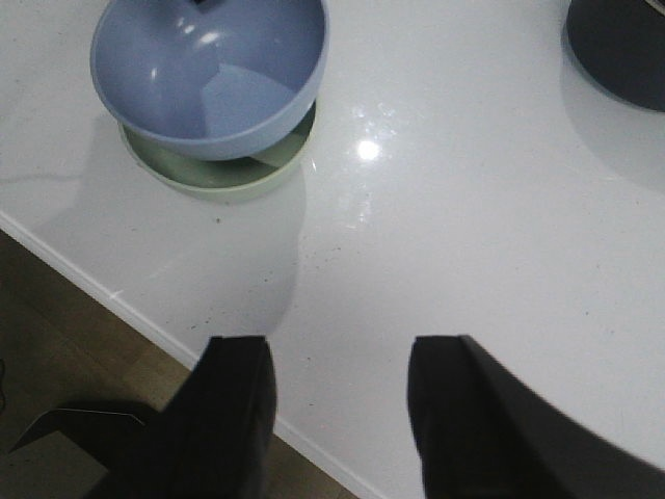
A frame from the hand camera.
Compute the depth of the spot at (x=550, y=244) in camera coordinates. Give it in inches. Approximately 15.2 inches.
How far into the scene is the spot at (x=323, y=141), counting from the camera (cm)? About 41.0 centimeters.
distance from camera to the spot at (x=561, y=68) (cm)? Approximately 45.4 centimeters.
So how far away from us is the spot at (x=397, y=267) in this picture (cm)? I'd estimate 37.2 centimeters.
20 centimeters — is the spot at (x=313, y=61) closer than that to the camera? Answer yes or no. No
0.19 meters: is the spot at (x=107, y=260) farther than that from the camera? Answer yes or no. Yes
